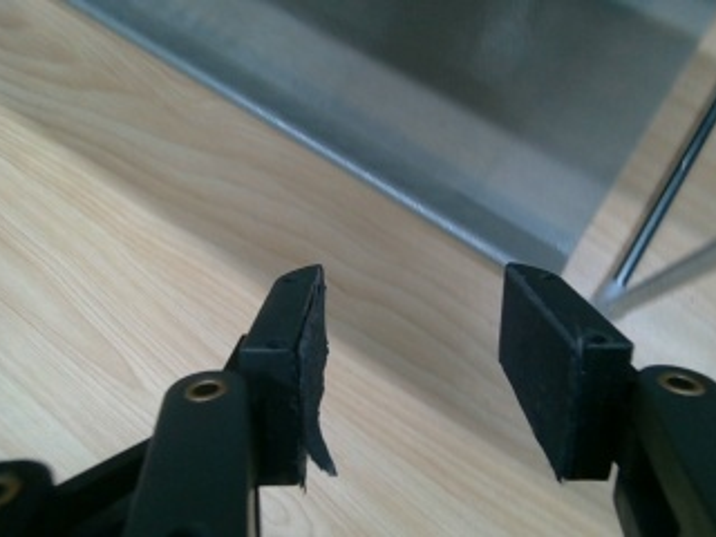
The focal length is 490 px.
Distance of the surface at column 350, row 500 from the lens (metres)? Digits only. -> 0.241
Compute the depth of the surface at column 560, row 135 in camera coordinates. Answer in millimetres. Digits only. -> 297
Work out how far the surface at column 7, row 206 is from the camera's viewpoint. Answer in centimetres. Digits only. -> 30.4
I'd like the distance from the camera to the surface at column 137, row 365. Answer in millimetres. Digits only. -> 268
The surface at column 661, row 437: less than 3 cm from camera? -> no
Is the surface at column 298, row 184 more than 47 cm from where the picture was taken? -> no
